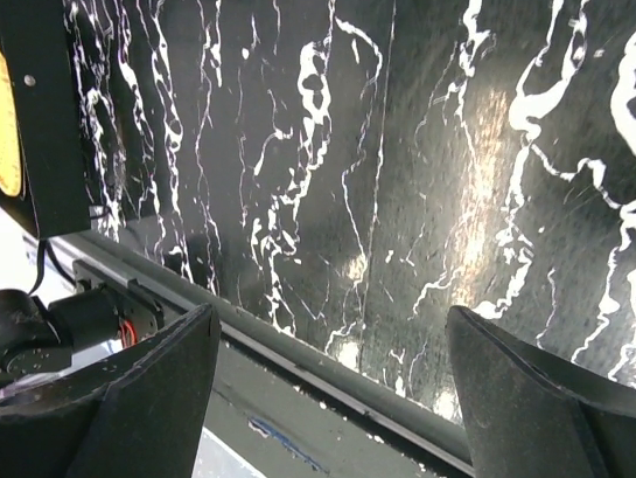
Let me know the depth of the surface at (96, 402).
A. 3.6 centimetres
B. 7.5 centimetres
B. 7.5 centimetres

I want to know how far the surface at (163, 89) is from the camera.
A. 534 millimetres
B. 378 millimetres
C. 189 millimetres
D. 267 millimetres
B. 378 millimetres

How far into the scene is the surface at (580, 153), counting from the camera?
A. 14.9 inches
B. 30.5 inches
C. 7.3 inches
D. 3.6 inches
C. 7.3 inches

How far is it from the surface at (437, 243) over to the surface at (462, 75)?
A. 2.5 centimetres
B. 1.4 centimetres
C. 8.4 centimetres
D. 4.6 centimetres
C. 8.4 centimetres

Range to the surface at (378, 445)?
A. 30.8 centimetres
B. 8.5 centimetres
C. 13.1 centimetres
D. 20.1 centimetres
A. 30.8 centimetres

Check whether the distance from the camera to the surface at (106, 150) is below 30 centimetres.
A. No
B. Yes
A. No

